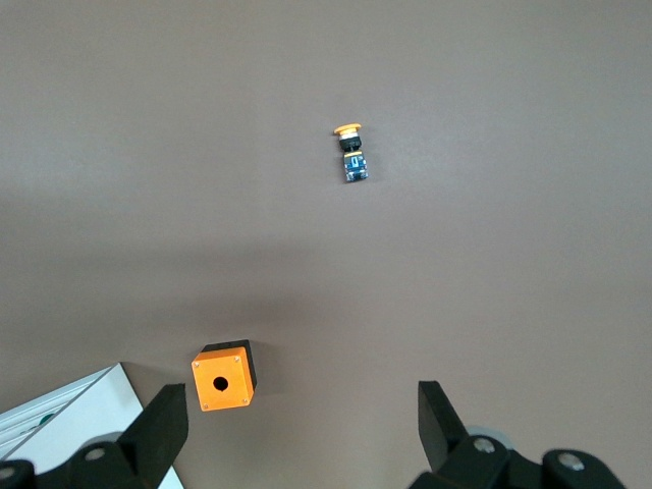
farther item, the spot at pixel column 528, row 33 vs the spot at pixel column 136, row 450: the spot at pixel column 528, row 33
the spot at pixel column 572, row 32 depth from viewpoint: 55.3 cm
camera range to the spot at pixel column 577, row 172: 58.0 cm
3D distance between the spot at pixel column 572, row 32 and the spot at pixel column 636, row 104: 14.1 cm
